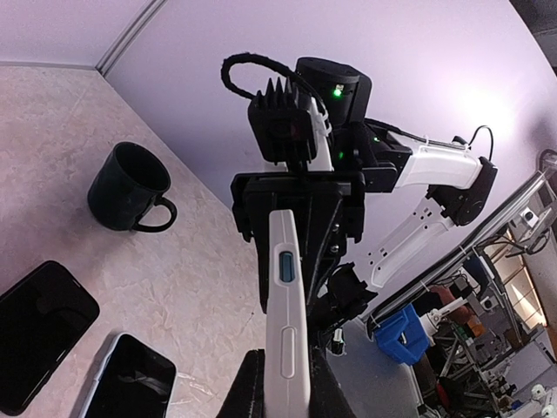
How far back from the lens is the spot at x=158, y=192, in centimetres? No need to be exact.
Approximately 35 centimetres.

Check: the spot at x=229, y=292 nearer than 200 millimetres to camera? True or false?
False.

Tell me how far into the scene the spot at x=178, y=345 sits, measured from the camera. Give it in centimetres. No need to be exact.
Around 32 centimetres.

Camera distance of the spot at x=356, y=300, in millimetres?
551 millimetres or so.

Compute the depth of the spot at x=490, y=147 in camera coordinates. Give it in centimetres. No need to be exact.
The camera is 66 centimetres from the spot at x=490, y=147.

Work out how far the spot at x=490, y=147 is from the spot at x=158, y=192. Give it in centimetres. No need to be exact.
It's about 77 centimetres.

